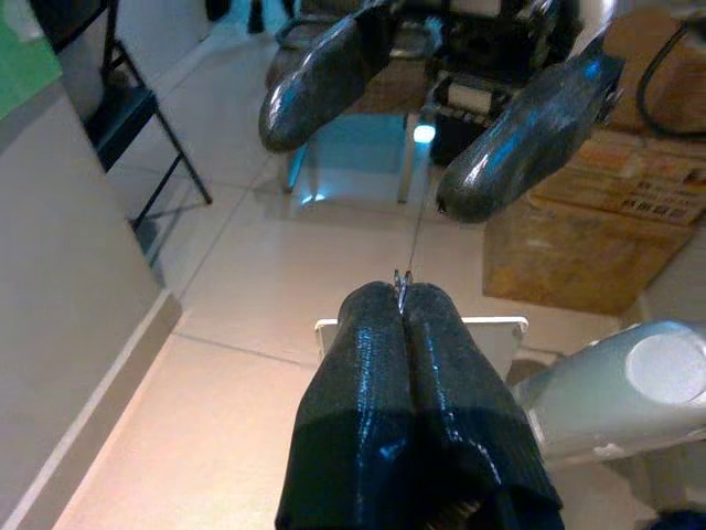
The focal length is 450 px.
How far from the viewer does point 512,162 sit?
0.111 m

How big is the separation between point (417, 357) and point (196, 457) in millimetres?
895

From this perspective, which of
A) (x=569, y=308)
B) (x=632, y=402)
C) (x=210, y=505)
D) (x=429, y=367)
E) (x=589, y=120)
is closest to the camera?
(x=429, y=367)

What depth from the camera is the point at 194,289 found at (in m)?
1.047

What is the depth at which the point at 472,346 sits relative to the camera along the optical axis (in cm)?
7.1

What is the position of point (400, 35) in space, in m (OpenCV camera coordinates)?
(0.019, -0.097, 0.188)

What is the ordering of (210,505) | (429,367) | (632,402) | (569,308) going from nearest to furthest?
(429,367), (632,402), (210,505), (569,308)

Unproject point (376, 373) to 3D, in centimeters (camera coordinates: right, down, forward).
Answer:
(0.3, 1.6, 6.5)

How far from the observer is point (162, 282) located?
1.054 meters

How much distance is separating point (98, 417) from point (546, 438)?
0.788 meters

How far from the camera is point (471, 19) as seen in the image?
15.7 centimetres

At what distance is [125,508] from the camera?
782 mm

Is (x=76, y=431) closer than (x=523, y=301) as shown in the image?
Yes

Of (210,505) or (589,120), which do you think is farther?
(210,505)

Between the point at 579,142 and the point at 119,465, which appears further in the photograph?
the point at 119,465

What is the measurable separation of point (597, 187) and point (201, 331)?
2.802 feet

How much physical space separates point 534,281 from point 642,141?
38.1 cm

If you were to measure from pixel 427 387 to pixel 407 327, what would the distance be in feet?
0.050

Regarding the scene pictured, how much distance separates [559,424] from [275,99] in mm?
376

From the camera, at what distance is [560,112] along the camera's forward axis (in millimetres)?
118

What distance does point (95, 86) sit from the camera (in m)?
0.874

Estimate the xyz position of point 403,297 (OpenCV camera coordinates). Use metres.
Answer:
(0.009, 0.006, 0.086)

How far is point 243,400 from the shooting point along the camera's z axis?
2.942ft
